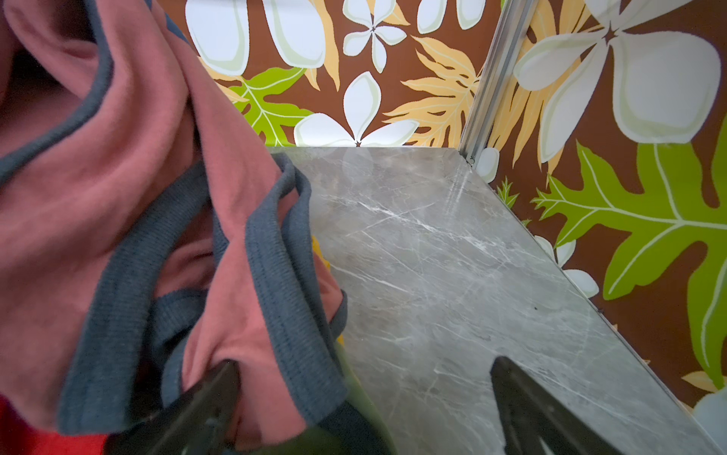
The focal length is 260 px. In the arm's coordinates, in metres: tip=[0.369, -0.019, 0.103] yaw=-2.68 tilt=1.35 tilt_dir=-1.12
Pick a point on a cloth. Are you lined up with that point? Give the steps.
Cloth: pixel (160, 266)
Where the gripper would land if lowered straight down: (349, 445)
Gap right in the image ≈ -0.080 m
Gap up in the image ≈ 0.028 m
Image right, in the arm's axes = (cos(yaw), sin(yaw)) = (cos(-2.68), sin(-2.68)) = (-0.895, -0.445)
Image up, in the arm's axes = (-sin(yaw), cos(yaw)) = (0.445, -0.895)
Move = gap right × image right + gap up × image up = -0.080 × (-0.895, -0.445) + 0.028 × (0.445, -0.895) = (0.084, 0.011) m
Target = tip + move = (0.369, -0.019) + (0.084, 0.011) = (0.453, -0.008) m
Length of the move = √(0.084² + 0.011²) = 0.085 m
Lined up (within 0.02 m)? 0.085 ≥ 0.02, so no
